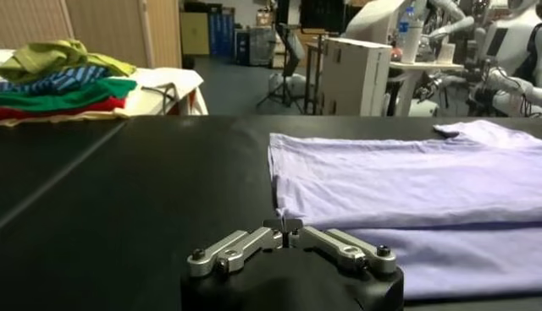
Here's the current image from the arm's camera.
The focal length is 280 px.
(1) From this vantage point, how far off is the spot at (125,281)?
Solution: 224 mm
(2) Is the spot at (25,53) at less than 200 mm from the camera?
Solution: no
(3) Of the spot at (206,45) and the spot at (112,204), which one is farther from the camera?
Solution: the spot at (206,45)
(4) How far is the spot at (112,204) from the spot at (25,53)?
Solution: 488 mm
(5) I'm wondering how far the spot at (125,281) is from the spot at (206,45).
Solution: 7783 mm
(6) Estimate the camera's range to the spot at (395,100).
Solution: 2327 mm
(7) If you stretched a string from the spot at (305,212) straight to the spot at (395,100), how long would it be?
Solution: 2327 mm
(8) distance camera the spot at (305,212)
Solution: 295 mm
